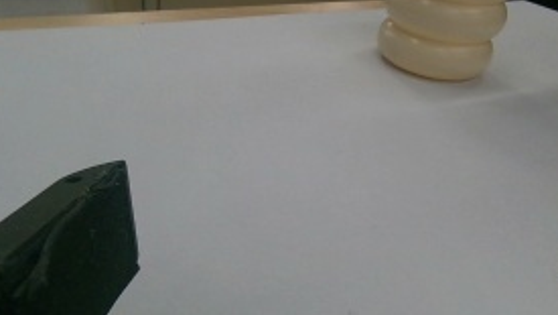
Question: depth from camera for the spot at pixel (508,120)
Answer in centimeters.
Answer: roughly 32.1 cm

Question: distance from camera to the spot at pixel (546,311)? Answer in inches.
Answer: roughly 6.9 in

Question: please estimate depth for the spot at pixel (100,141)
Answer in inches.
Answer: roughly 9.9 in

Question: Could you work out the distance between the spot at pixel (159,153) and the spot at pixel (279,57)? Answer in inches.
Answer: roughly 6.7 in

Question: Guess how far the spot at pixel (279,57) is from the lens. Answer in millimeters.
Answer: roughly 379 mm

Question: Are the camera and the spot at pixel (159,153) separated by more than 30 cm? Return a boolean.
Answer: false

